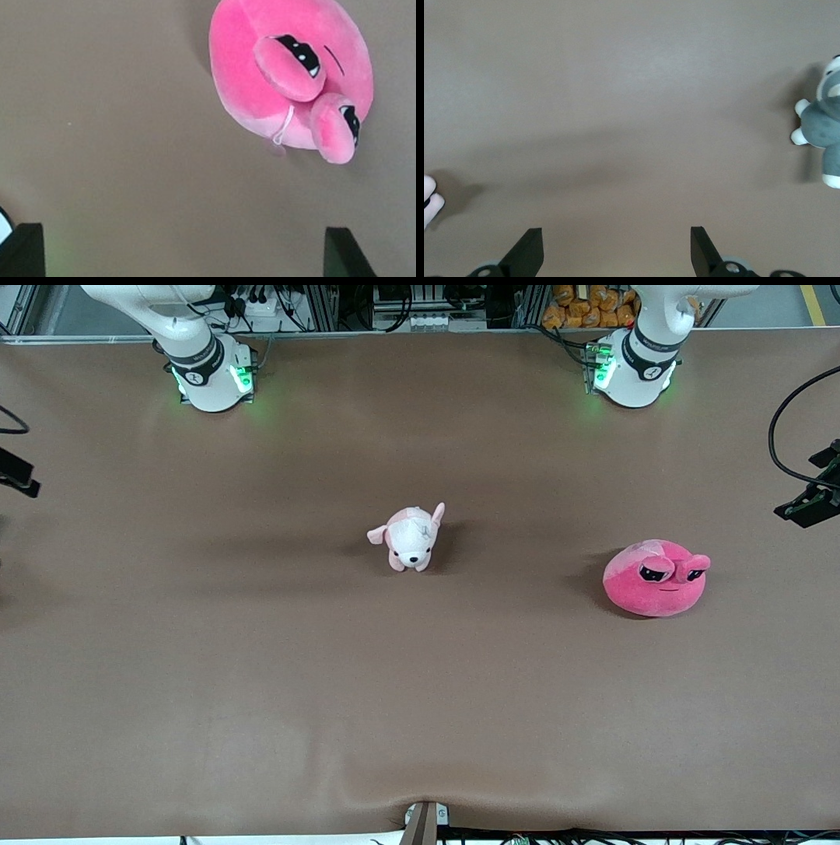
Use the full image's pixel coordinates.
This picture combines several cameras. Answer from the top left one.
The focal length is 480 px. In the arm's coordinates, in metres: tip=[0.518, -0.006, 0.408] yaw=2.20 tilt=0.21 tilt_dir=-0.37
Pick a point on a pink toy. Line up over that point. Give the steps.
Pink toy: at (291, 70)
Going straight down, the gripper lands at: (256, 86)
Gap right in the image ≈ 0.031 m
Gap up in the image ≈ 0.024 m
Image right, in the arm's axes = (cos(yaw), sin(yaw)) = (cos(2.20), sin(2.20)) = (-0.589, 0.808)
Image up, in the arm's axes = (-sin(yaw), cos(yaw)) = (-0.808, -0.589)
Move = gap right * image right + gap up * image up = 0.031 * (-0.589, 0.808) + 0.024 * (-0.808, -0.589) = (-0.038, 0.011) m
New position = tip + move = (0.518, -0.006) + (-0.038, 0.011) = (0.480, 0.005) m
Length of the move = sqrt((-0.038)^2 + 0.011^2) = 0.040 m
Lined up before moving (within 0.02 m)? 0.040 >= 0.02, so no
